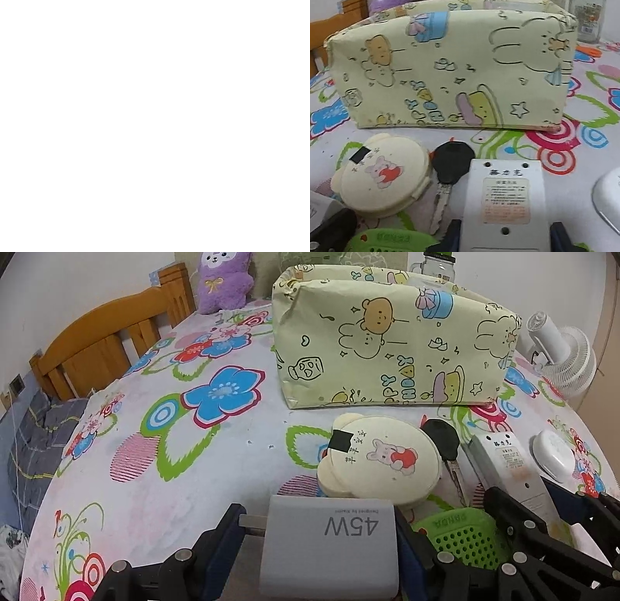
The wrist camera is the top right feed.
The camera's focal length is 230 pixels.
d_depth(the box near column 454, row 65, the white remote near column 504, row 249) (m): 0.063
estimated depth of the spot at pixel column 398, row 99 (m): 0.182
depth to the spot at pixel column 529, row 129 (m): 0.185
camera proximity the spot at pixel column 332, row 213 vs the spot at pixel column 406, row 66: spot at pixel column 332, row 213
the spot at pixel column 468, row 16 camera distance (m): 0.132
est. distance the white remote near column 504, row 249 to the box near column 454, row 65 (m): 0.119
